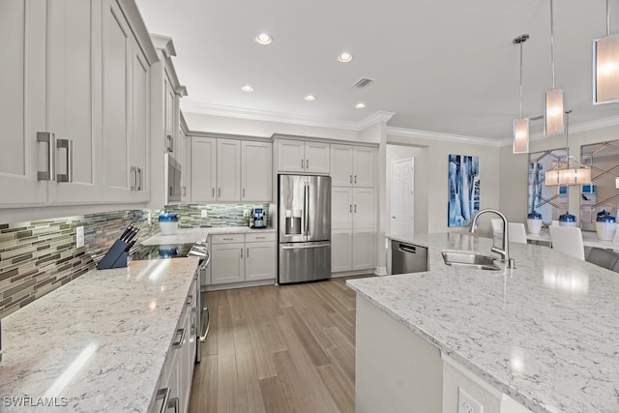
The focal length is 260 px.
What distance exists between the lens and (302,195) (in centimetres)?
420

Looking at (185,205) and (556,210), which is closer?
(185,205)

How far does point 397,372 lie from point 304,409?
0.95 meters

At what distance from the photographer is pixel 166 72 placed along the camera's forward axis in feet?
6.95

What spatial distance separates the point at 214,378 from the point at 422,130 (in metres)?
5.41

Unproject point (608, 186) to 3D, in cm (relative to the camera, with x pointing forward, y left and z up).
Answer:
(446, -505, 34)

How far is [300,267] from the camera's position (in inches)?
165

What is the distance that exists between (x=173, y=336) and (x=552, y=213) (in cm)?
680

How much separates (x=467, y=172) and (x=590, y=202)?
2.02m

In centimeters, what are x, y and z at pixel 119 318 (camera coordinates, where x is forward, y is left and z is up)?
(106, 76, -45)

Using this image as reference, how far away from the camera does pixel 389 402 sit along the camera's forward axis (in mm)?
1170

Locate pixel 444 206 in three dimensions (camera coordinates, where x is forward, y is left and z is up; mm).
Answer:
(5785, -2947, 0)

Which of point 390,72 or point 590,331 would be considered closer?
point 590,331

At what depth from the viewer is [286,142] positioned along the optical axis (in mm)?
4211

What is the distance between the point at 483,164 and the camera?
616cm

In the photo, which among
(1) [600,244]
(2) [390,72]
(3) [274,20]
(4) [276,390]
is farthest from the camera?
(1) [600,244]

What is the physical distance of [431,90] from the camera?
358cm

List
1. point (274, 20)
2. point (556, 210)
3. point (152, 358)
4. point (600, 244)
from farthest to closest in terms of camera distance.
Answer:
point (556, 210) → point (600, 244) → point (274, 20) → point (152, 358)

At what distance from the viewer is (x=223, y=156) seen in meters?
4.12

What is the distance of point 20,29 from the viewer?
686 millimetres

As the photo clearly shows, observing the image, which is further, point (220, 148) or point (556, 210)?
point (556, 210)

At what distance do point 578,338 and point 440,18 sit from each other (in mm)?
2402

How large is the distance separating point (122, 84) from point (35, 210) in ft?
2.95
